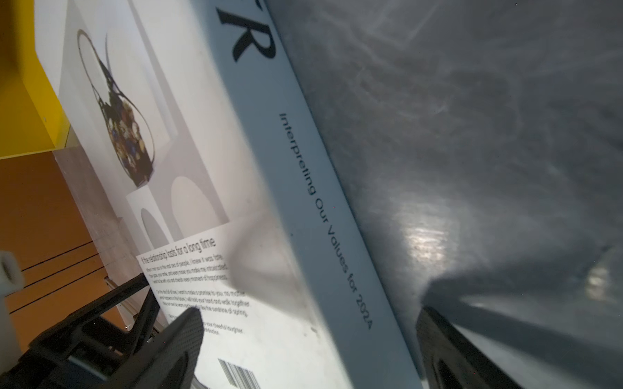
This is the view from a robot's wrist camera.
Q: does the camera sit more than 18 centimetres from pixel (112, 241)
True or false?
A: true
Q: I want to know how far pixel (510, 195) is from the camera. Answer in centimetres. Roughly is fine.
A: 7 centimetres
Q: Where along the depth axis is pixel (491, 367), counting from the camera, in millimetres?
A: 65 millimetres
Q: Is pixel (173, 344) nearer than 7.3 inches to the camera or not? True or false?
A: true
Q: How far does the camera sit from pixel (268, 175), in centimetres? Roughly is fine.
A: 8 centimetres
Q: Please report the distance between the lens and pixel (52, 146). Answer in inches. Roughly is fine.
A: 15 inches
